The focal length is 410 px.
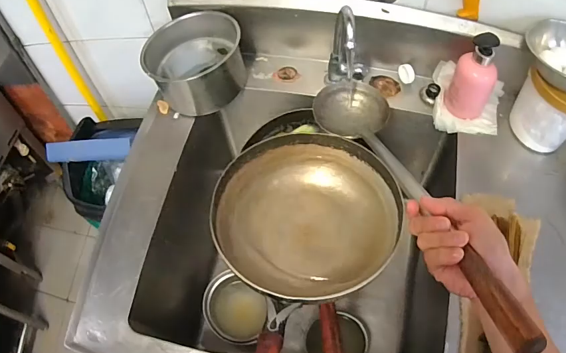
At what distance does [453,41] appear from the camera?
2.332ft

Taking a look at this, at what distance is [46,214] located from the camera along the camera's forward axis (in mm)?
1668

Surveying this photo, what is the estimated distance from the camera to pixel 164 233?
0.733m

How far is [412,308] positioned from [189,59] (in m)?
0.732

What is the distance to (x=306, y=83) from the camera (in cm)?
85.0

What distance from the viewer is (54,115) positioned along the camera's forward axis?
1319 mm

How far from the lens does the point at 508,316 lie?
0.281 m

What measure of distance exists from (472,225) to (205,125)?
1.967 feet

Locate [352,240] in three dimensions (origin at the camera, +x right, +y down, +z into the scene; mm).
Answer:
(108, 100, 627)

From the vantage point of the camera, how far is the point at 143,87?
4.251 ft

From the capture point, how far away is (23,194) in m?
1.673

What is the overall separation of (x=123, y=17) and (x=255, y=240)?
643 millimetres

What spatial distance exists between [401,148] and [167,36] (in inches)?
22.82

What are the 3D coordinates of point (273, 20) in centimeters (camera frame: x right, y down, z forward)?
(-2.5, -33.5, 82.7)

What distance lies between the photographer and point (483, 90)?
0.678 meters

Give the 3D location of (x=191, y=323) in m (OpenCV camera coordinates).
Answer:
(-0.220, 0.338, 0.896)
